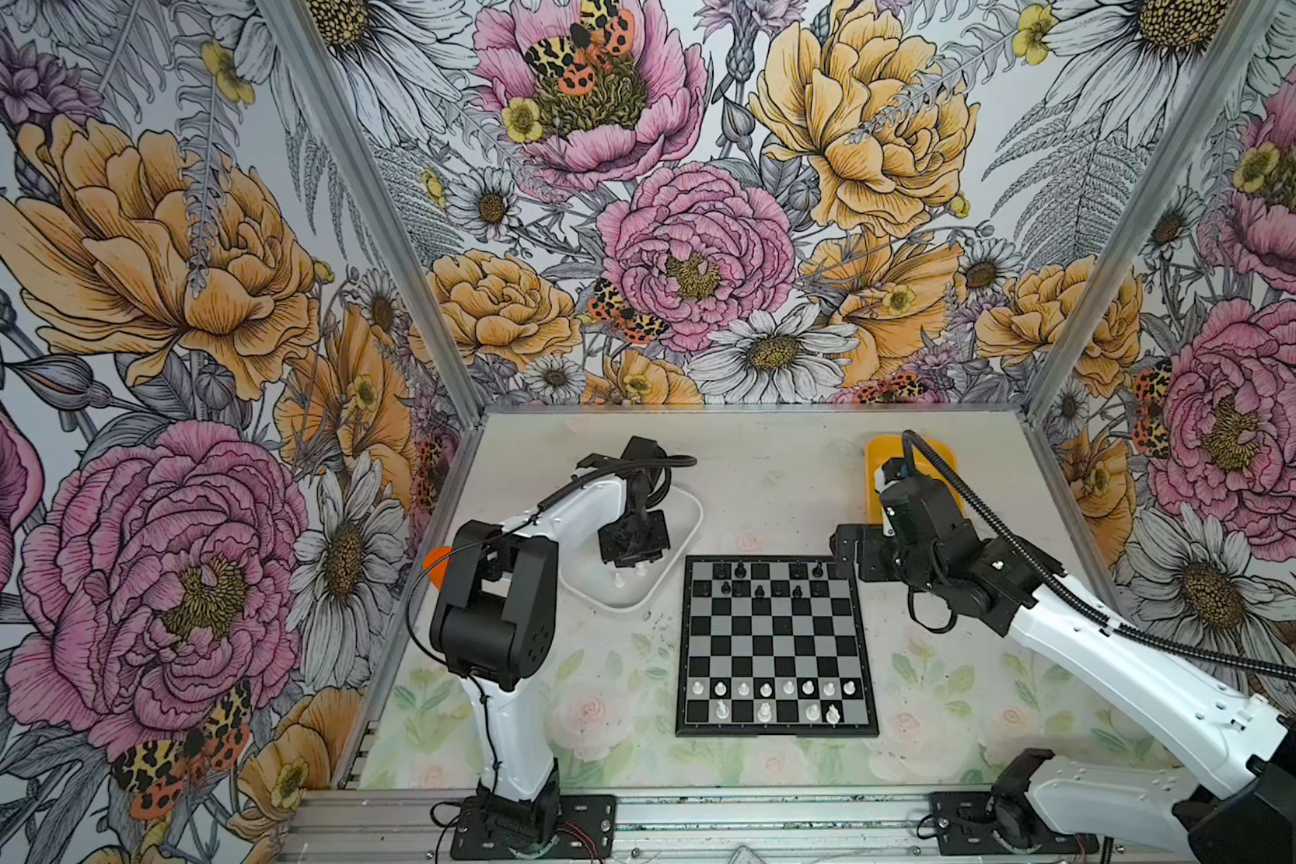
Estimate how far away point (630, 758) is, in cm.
80.6
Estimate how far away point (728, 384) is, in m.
1.250
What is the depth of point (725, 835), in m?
0.755
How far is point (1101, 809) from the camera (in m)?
0.559
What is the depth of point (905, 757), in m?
0.807
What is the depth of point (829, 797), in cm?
78.7
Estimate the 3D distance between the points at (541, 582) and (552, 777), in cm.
30.2
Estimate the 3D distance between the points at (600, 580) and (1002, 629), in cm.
63.6
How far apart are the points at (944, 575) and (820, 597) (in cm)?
39.9
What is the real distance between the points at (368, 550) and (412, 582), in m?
0.137
